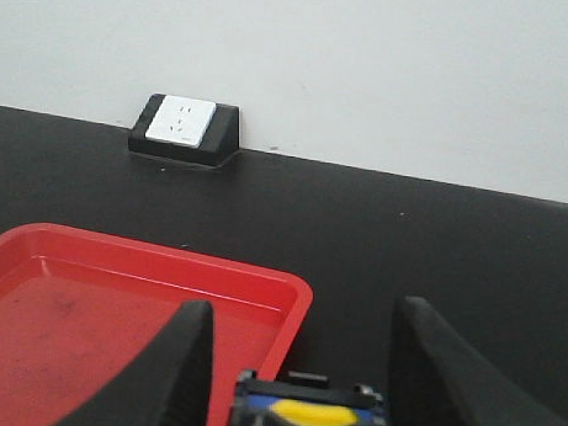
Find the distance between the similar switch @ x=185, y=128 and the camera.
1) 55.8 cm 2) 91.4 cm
2
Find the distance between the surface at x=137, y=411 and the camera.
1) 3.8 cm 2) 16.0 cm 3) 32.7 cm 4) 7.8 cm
4
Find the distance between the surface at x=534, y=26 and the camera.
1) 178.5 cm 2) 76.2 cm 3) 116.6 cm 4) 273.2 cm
2
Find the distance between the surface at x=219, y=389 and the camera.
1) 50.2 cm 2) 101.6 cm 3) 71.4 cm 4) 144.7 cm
1
